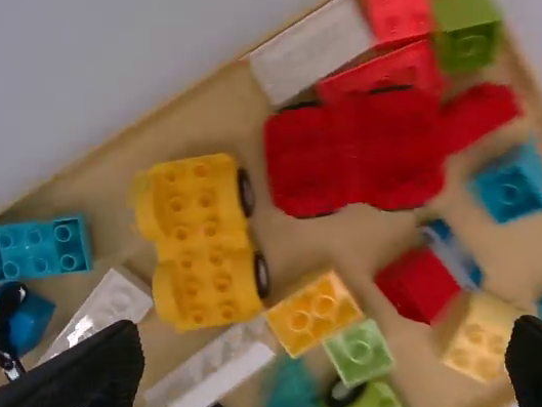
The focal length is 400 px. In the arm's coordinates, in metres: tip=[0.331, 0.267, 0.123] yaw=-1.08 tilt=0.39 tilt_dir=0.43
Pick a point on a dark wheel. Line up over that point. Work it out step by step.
Dark wheel: pixel (341, 397)
Spot straight below the gripper: (320, 236)
Error right in the picture ≈ 0.012 m
Error up in the picture ≈ -0.096 m
Picture right, in the arm's axes = (cos(yaw), sin(yaw)) = (cos(-1.08), sin(-1.08)) = (0.471, -0.882)
Picture up, in the arm's axes = (-sin(yaw), cos(yaw)) = (0.882, 0.471)
Move = error right × picture right + error up × picture up = 0.012 × (0.471, -0.882) + (-0.096) × (0.882, 0.471) = (-0.079, -0.056) m
Target = tip + move = (0.331, 0.267) + (-0.079, -0.056) = (0.252, 0.211) m
Distance to move = √((-0.079)² + (-0.056)²) = 0.097 m
Lined up to begin with (within 0.02 m)? 0.097 ≥ 0.02, so no
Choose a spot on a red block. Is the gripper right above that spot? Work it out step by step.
Red block: pixel (399, 6)
Spot straight below the gripper: (320, 236)
Error right in the picture ≈ 0.044 m
Error up in the picture ≈ 0.129 m
Picture right, in the arm's axes = (cos(yaw), sin(yaw)) = (cos(-1.08), sin(-1.08)) = (0.471, -0.882)
Picture up, in the arm's axes = (-sin(yaw), cos(yaw)) = (0.882, 0.471)
Move = error right × picture right + error up × picture up = 0.044 × (0.471, -0.882) + 0.129 × (0.882, 0.471) = (0.135, 0.022) m
Target = tip + move = (0.331, 0.267) + (0.135, 0.022) = (0.466, 0.289) m
Distance to move = √(0.135² + 0.022²) = 0.137 m
Lined up (within 0.02 m)? 0.137 ≥ 0.02, so no
